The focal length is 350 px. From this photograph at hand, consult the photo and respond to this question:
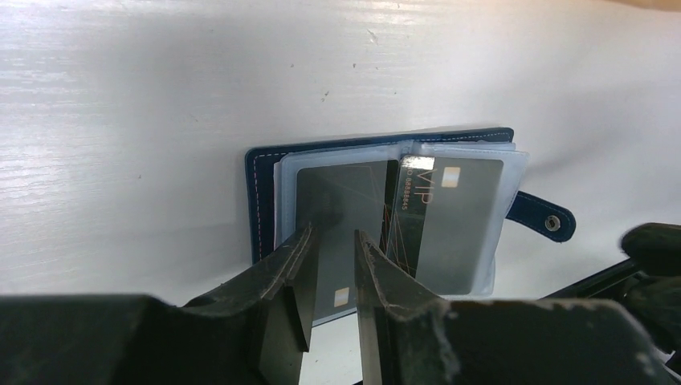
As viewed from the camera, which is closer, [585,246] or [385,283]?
[385,283]

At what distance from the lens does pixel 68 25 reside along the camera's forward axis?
0.103 meters

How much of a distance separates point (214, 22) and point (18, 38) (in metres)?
0.055

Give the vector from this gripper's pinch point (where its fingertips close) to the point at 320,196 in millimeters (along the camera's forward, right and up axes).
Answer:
(9, -6, 16)

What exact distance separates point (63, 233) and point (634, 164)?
41.3cm

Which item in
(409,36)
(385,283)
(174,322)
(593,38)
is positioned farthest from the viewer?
(593,38)

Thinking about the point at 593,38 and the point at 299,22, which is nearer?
the point at 299,22

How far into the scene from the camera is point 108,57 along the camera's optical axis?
110mm

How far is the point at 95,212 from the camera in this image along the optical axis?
12.5 cm

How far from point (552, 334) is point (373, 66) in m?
0.142

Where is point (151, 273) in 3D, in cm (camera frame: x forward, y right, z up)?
(14.3, -8.0, -3.2)

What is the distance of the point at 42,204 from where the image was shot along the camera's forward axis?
11.6 cm

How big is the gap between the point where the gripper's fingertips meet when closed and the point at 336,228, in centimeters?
2.0

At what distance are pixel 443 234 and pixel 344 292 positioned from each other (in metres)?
0.063

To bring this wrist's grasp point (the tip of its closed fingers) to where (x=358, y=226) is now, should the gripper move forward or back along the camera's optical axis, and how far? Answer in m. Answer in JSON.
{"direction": "forward", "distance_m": 0.025}

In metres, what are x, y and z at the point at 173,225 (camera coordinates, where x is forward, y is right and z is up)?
(0.140, -0.069, -0.012)

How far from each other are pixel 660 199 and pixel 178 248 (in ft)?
1.547

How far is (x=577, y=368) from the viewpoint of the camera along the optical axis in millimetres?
29

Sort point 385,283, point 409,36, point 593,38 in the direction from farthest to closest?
point 593,38
point 409,36
point 385,283

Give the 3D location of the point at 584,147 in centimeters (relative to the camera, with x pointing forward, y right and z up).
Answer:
(26.3, 18.2, 3.7)

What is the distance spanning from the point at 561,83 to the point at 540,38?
0.040 meters

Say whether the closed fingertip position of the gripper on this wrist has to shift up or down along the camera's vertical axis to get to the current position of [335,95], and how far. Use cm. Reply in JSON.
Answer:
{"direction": "up", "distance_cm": 6.0}

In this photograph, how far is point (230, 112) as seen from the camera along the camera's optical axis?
0.134 metres

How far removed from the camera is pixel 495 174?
0.187m

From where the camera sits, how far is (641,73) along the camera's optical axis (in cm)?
26.0

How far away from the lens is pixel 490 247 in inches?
8.08
